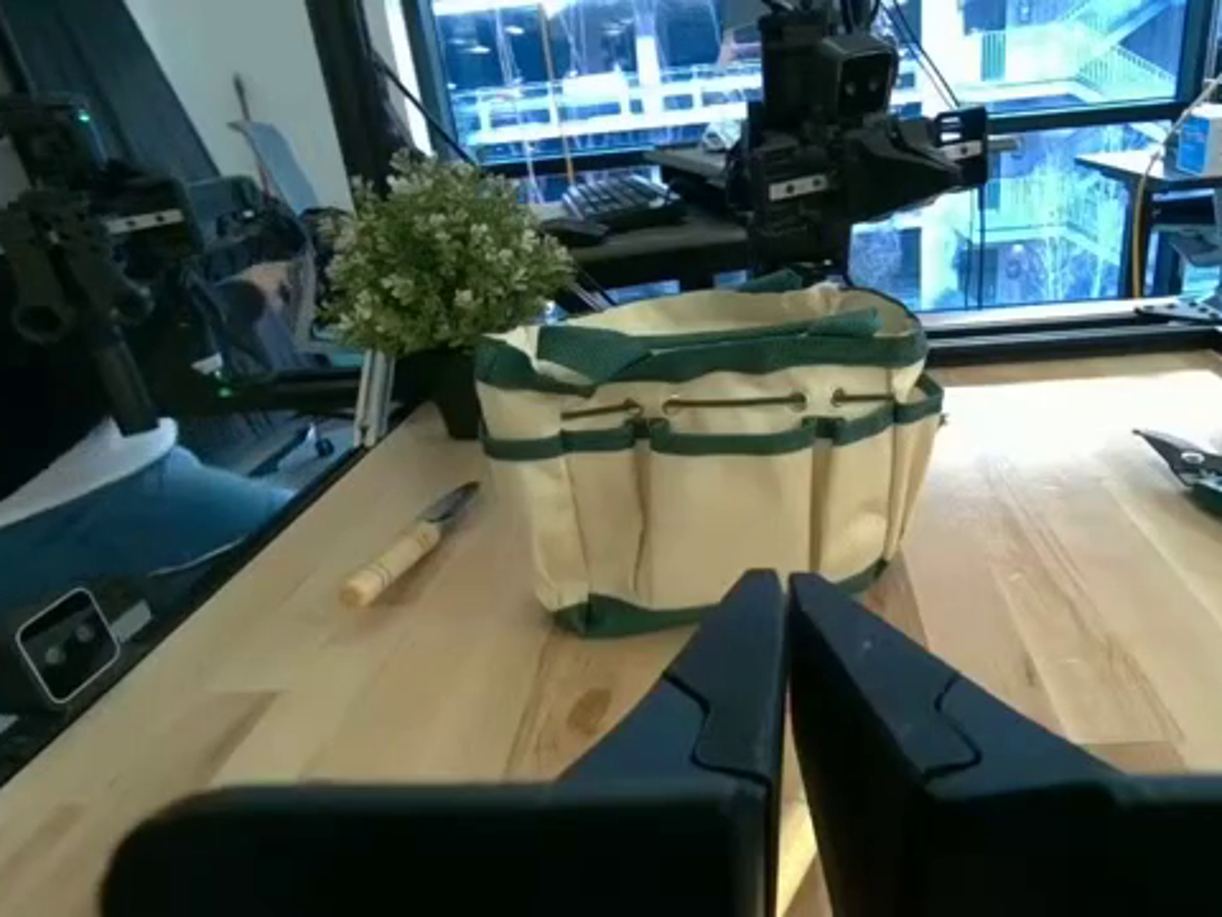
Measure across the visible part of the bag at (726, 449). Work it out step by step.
Actual size ≈ 20.9 cm
Opposite edges: (507, 493), (941, 408)
Size in pixels = √((941 - 507)² + (493 - 408)²) = 442 px
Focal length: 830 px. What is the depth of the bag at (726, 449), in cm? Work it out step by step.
Distance = focal length × actual size / size in pixels = 830 × 20.9 / 442 = 39.2 cm
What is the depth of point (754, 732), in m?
0.064
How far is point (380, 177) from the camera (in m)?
0.691
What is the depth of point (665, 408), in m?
0.357
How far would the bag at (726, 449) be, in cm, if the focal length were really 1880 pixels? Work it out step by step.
Distance = focal length × actual size / size in pixels = 1880 × 20.9 / 442 = 88.9 cm
